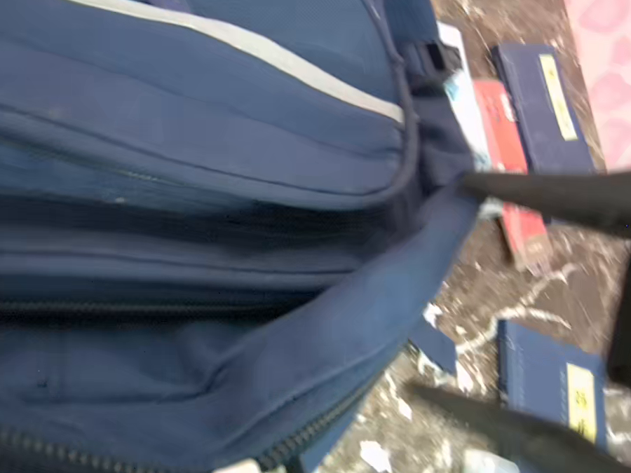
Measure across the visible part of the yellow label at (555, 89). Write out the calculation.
Physical size ~ 10.0 cm
Opposite edges: (545, 54), (570, 140)
Size in the image = sqrt((570 - 545)**2 + (140 - 54)**2) = 90 px
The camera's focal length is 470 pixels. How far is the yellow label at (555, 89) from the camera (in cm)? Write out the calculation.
Distance from the camera = focal length * physical size / size in the image = 470 * 10.0 / 90 = 52.2 cm
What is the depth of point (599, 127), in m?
0.69
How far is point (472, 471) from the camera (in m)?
0.33
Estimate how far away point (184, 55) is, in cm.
13.5
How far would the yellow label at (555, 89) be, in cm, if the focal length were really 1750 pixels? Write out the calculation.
Distance from the camera = focal length * physical size / size in the image = 1750 * 10.0 / 90 = 194.4 cm
